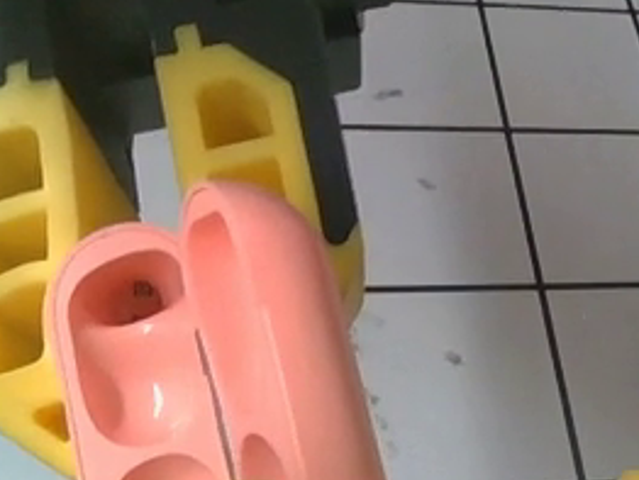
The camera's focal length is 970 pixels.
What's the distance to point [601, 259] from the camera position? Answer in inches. roughly 19 in
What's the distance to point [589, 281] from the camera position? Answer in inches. roughly 19 in
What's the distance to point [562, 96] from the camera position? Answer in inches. roughly 21 in
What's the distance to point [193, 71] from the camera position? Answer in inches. roughly 6 in
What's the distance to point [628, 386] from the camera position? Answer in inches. roughly 17 in
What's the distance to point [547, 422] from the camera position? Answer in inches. roughly 17 in
